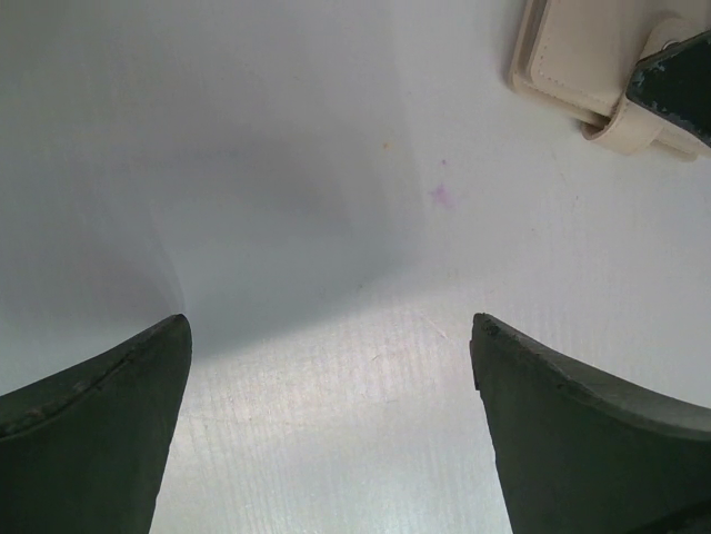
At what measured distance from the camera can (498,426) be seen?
0.418 ft

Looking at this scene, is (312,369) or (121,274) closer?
(121,274)

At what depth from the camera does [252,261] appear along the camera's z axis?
15.6 centimetres

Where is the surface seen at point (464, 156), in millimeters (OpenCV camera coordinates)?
(40, -40, 176)

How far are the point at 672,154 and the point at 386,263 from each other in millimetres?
140

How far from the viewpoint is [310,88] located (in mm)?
152

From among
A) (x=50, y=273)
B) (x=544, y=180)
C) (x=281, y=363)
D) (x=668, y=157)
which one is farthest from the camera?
(x=668, y=157)

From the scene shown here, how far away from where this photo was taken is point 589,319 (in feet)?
0.700

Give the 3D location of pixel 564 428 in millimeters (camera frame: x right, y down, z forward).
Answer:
(39, 30, 91)

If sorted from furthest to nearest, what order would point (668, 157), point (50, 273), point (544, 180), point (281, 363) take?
point (668, 157) → point (544, 180) → point (281, 363) → point (50, 273)

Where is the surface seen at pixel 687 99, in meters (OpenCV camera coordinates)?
(0.104, -0.053, 0.154)

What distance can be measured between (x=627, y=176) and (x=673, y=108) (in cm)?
5.0

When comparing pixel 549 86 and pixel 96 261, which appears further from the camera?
pixel 549 86

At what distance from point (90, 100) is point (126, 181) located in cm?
2.4

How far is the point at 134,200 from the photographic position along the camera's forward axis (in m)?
0.140

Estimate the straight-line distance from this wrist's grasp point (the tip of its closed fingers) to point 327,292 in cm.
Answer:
2.1

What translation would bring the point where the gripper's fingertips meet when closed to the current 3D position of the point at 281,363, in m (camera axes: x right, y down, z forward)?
(-0.018, 0.015, 0.017)

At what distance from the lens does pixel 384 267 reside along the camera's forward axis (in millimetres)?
173

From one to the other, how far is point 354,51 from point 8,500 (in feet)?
0.476

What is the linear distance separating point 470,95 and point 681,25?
0.078 m

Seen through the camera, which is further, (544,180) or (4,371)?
(544,180)

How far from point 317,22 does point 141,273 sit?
3.75 inches

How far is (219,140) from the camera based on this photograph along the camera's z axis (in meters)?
0.145

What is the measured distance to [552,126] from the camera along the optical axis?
0.187 metres

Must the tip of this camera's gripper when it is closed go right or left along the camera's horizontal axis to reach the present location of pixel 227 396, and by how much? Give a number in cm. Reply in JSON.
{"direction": "left", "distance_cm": 3.6}

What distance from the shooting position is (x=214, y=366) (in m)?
0.158

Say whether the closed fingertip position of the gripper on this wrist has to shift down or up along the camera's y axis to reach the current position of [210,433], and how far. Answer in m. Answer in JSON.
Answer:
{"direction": "down", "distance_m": 0.039}
